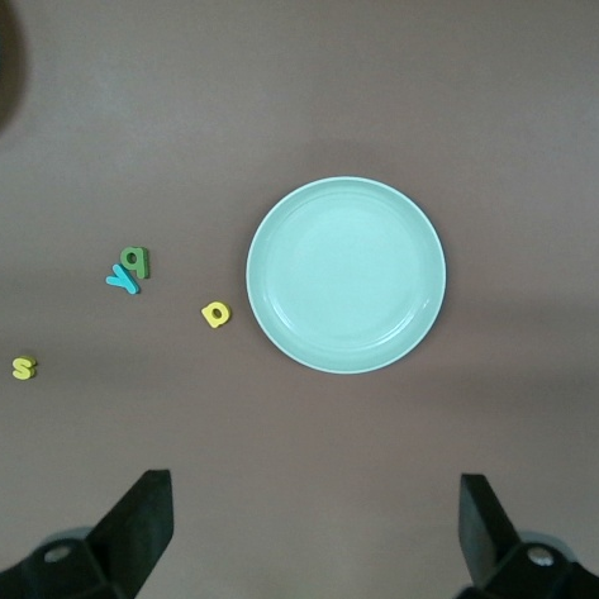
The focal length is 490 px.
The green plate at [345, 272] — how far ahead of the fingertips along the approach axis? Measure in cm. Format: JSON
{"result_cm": 35.2}

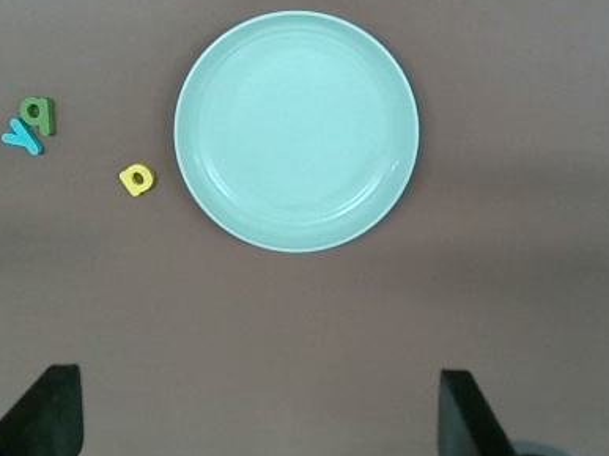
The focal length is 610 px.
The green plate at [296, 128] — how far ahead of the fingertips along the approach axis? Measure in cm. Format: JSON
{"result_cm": 35.7}

